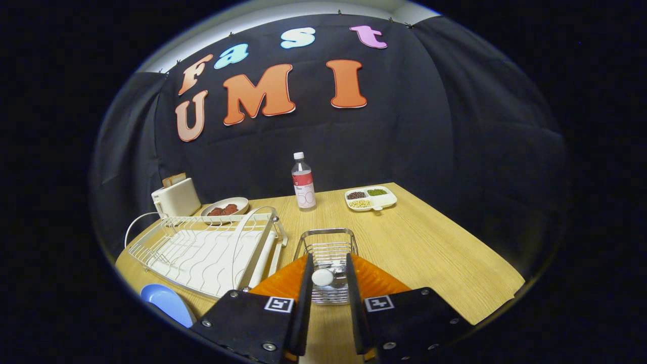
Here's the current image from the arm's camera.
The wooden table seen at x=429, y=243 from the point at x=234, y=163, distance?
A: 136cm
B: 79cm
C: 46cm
B
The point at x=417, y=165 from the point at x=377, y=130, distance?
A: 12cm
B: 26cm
B
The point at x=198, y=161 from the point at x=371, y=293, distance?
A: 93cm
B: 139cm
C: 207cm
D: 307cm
A
